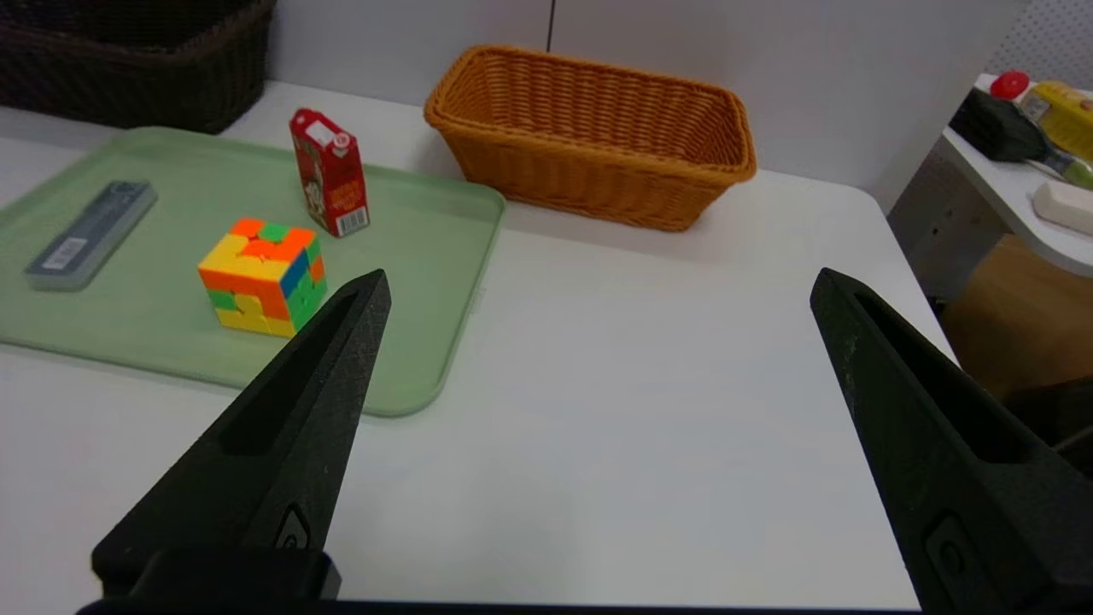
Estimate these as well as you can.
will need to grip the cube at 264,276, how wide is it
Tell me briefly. To fit around the cube at 264,276, the fingers should spread 8.3 cm.
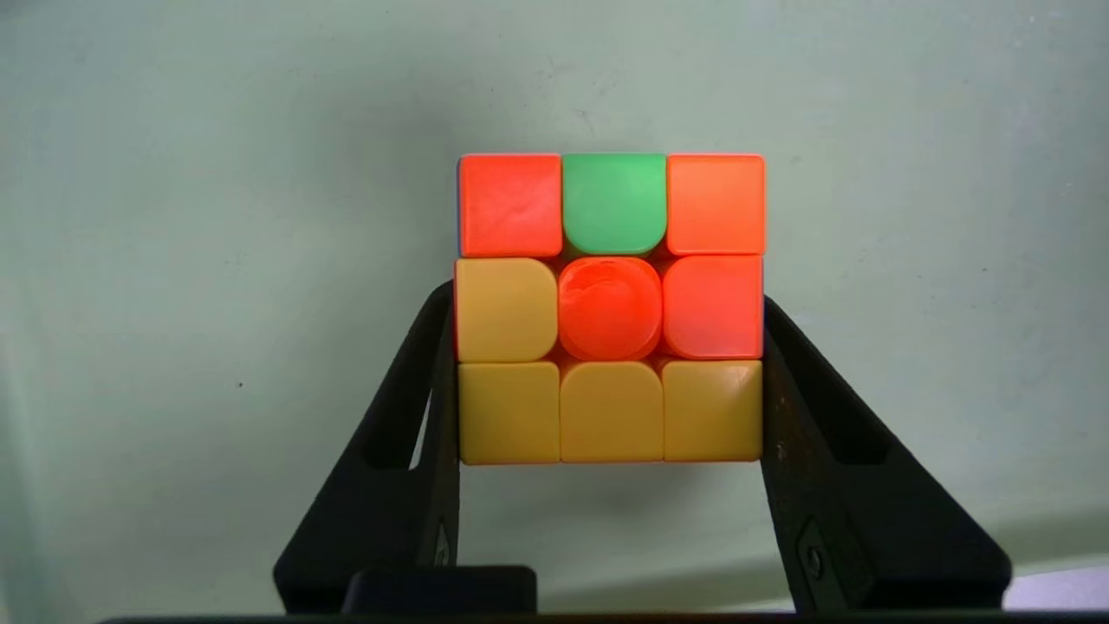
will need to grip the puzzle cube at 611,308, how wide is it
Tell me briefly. To fit around the puzzle cube at 611,308, the fingers should spread 2.0 cm.
